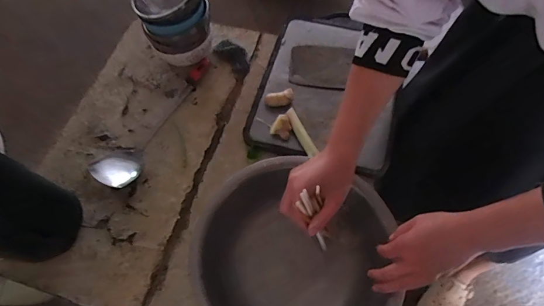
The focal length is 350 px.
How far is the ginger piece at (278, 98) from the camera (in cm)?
74.3
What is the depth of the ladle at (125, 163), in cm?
75.2
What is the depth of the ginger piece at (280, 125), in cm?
71.0
